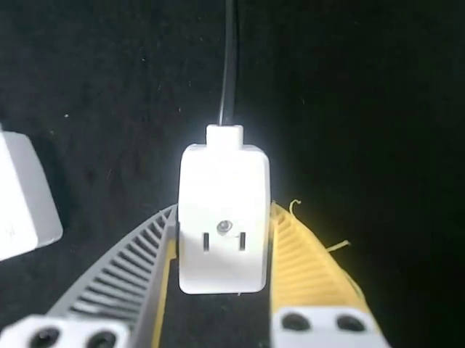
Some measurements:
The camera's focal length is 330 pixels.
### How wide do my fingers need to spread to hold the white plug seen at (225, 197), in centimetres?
3.1 cm.

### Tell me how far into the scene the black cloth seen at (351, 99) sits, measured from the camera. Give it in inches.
5.5 in.

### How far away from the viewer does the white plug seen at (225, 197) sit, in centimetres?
11.3 cm.

